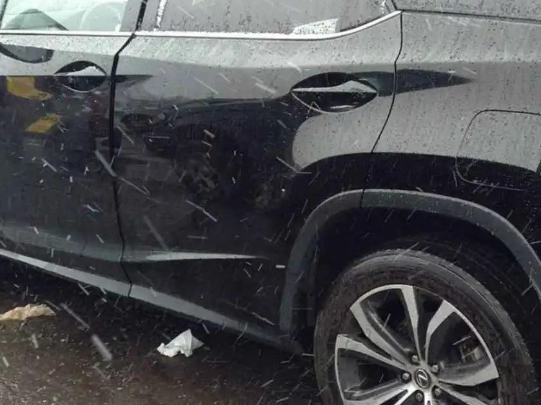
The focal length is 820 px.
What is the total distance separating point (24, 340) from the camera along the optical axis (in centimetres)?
382

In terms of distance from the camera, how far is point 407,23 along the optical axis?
7.59 feet

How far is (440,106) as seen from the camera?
217 cm

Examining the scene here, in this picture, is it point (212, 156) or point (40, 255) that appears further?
point (40, 255)

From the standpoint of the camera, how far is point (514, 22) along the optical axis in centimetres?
211

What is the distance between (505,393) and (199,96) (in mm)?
1360

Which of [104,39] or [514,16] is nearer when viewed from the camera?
[514,16]

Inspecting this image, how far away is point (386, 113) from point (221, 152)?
25.4 inches

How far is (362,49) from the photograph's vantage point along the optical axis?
2.37 metres

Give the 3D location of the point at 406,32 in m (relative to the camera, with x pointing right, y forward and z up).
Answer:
(0.38, 2.30, 0.48)

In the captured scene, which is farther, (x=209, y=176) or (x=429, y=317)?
(x=209, y=176)

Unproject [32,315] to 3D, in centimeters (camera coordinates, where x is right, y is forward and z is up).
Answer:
(-112, 407, -54)

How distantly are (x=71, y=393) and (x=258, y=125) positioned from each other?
4.70 ft

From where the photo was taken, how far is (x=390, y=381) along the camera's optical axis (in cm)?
248

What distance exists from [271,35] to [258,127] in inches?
12.1

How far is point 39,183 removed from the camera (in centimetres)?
350

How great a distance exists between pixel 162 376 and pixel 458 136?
71.9 inches

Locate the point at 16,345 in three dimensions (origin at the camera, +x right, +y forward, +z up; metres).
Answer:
(-1.10, 3.77, -0.63)

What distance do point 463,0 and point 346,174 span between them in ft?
1.92

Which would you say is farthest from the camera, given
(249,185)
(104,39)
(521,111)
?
(104,39)

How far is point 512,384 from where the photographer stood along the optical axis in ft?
6.94

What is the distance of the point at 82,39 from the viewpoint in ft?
10.7

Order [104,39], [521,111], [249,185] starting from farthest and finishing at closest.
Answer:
[104,39], [249,185], [521,111]
